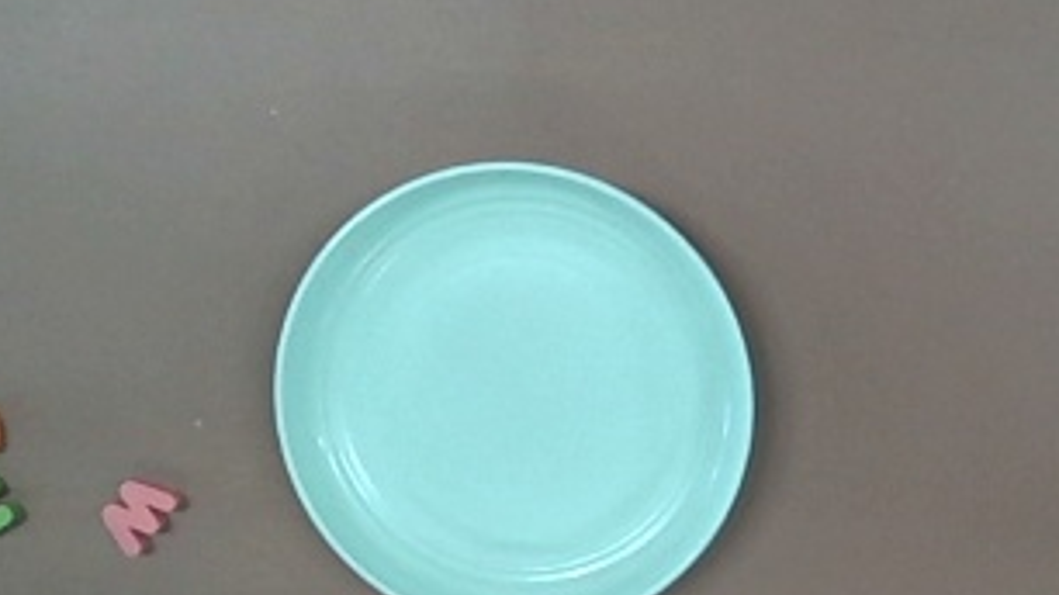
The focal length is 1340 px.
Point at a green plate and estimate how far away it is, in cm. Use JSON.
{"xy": [513, 399], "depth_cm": 57.2}
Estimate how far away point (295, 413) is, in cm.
56.2
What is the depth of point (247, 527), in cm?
59.7
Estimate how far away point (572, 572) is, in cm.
58.4
